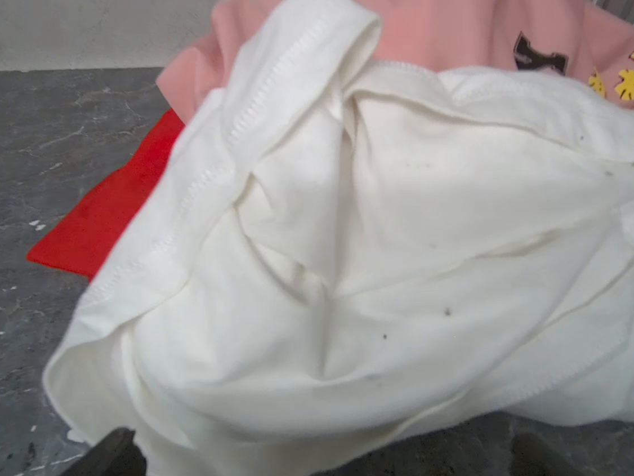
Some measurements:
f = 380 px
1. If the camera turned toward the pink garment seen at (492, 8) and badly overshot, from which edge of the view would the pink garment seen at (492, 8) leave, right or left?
left
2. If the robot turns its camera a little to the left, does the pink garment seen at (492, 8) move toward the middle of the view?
no
